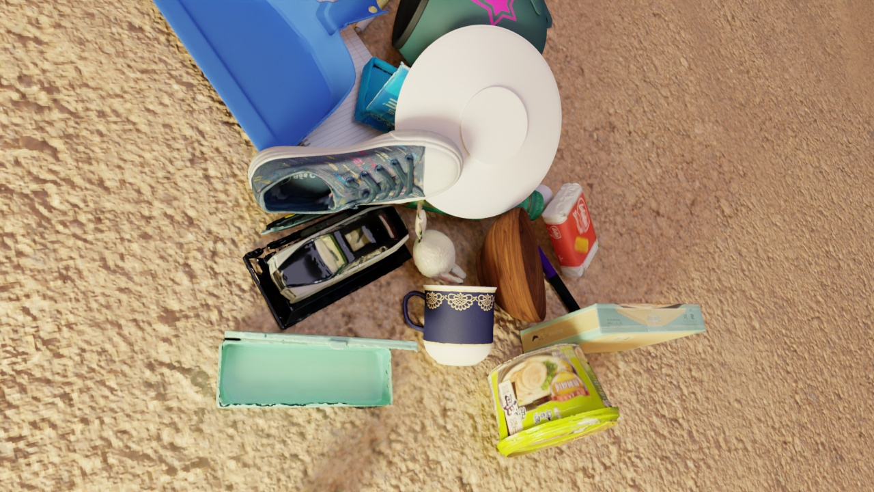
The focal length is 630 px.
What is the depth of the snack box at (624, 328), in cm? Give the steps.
Opposite edges: (521, 330), (705, 330)
Real size across the line of sight ≈ 23.9 cm
Size in pixels = 705 - 521 = 184 px
Depth = focal length · real size / size in pixels = 630 · 23.9 / 184 = 81.8 cm
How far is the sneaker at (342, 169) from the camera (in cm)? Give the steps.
Opposite edges: (251, 186), (462, 158)
Real size across the line of sight ≈ 22.9 cm
Size in pixels = √((462 - 251)² + (186 - 158)²) = 213 px
Depth = focal length · real size / size in pixels = 630 · 22.9 / 213 = 67.7 cm
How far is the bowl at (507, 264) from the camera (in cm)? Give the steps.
Opposite edges: (515, 207), (537, 323)
Real size across the line of sight ≈ 15.0 cm
Size in pixels = √((537 - 515)² + (323 - 207)²) = 118 px
Depth = focal length · real size / size in pixels = 630 · 15.0 / 118 = 80.1 cm
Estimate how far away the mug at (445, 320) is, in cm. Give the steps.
Opposite edges: (402, 313), (494, 313)
Real size across the line of sight ≈ 10.7 cm
Size in pixels = 494 - 402 = 92 px
Depth = focal length · real size / size in pixels = 630 · 10.7 / 92 = 73.3 cm
